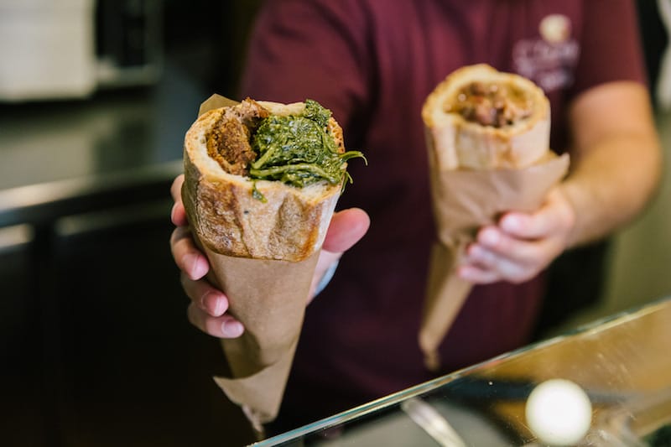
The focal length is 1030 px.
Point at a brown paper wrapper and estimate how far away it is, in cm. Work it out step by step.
Location: (260, 319)
Endpoints: (235, 102), (262, 434)
Span in pixels = √((262 − 235)² + (434 − 102)²) = 333 px
Physical span ≈ 21.7 cm
Depth = focal length × physical span ÷ span in pixels = 1030 × 21.7 ÷ 333 = 67.1 cm
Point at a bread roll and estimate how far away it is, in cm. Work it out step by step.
Location: (251, 200)
Endpoints: (190, 127), (311, 253)
Span in pixels = √((311 − 190)² + (253 − 127)²) = 175 px
Physical span ≈ 10.2 cm
Depth = focal length × physical span ÷ span in pixels = 1030 × 10.2 ÷ 175 = 60.0 cm
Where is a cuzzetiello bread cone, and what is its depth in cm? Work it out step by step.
Location: (262, 226)
Endpoints: (257, 428), (265, 103)
Span in pixels = √((265 − 257)² + (428 − 103)²) = 325 px
Physical span ≈ 19.2 cm
Depth = focal length × physical span ÷ span in pixels = 1030 × 19.2 ÷ 325 = 60.8 cm
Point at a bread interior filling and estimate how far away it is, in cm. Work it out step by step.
Location: (280, 145)
Endpoints: (208, 135), (362, 155)
Span in pixels = √((362 − 208)² + (155 − 135)²) = 155 px
Physical span ≈ 9.0 cm
Depth = focal length × physical span ÷ span in pixels = 1030 × 9.0 ÷ 155 = 59.8 cm
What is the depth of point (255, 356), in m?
0.682
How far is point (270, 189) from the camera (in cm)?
60.1
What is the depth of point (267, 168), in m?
0.597
